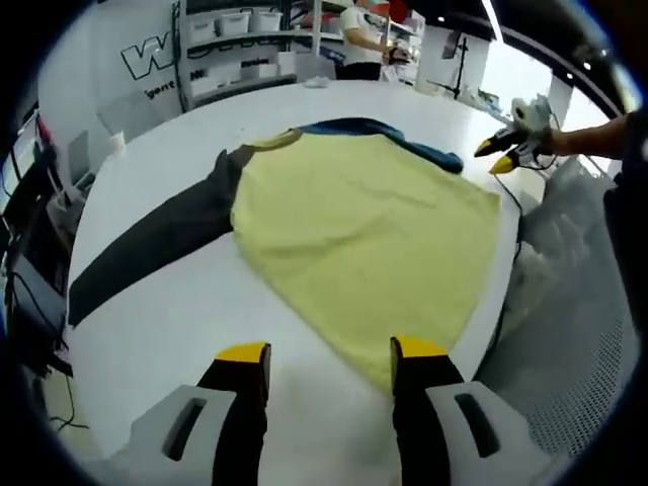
Q: how far away is the dark grey strip @ x=151, y=243 from the camera in this shot
A rough figure will do. Use a full sentence.
A: The dark grey strip @ x=151, y=243 sits 8 inches from the camera.
Q: The garment @ x=365, y=229 is less than 17 inches from camera, true?
A: yes
Q: Which is closer to where the photo was taken from, the surface at x=173, y=182 or the surface at x=450, y=298? Use a full sentence.
A: Between the surface at x=173, y=182 and the surface at x=450, y=298, the one more in the foreground is the surface at x=450, y=298.
Q: How far does the surface at x=205, y=300 lie from the point of view of this shot? A rough figure will do. Use a full sentence.
A: Looking through the camera, the surface at x=205, y=300 is about 7 inches away.
Q: Which is nearest the camera out of the surface at x=293, y=77 and the surface at x=189, y=118? Use a full sentence.
A: Of the surface at x=189, y=118 and the surface at x=293, y=77, the one nearer the lens is the surface at x=189, y=118.
